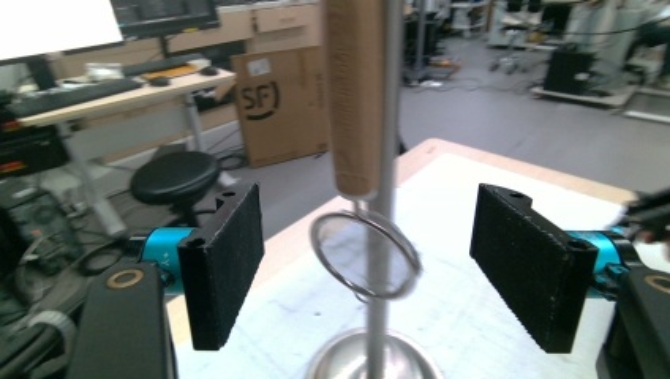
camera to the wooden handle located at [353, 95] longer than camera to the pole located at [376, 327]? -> Nope.
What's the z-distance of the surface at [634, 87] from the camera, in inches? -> Looks like 118 in.
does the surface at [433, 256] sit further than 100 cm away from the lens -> Nope.
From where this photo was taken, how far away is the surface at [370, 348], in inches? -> 12 in.
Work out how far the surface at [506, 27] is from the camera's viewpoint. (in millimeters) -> That's 3539 mm.
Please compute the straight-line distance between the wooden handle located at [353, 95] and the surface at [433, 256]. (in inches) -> It's about 17 in.
